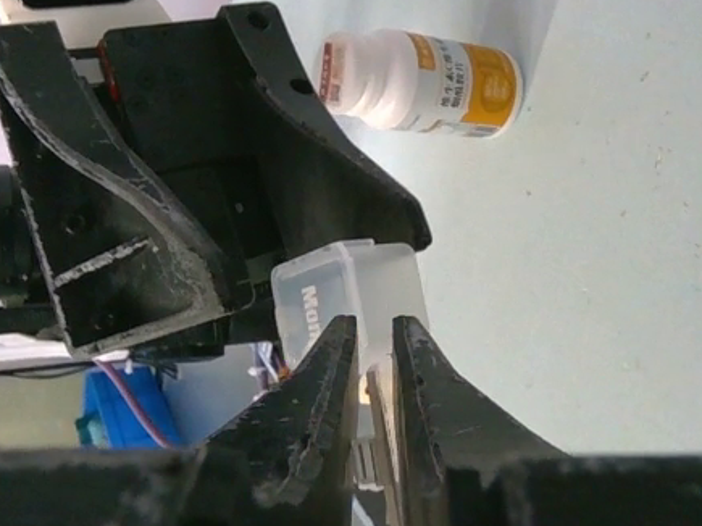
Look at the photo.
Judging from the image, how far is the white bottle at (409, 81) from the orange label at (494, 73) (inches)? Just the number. 2.2
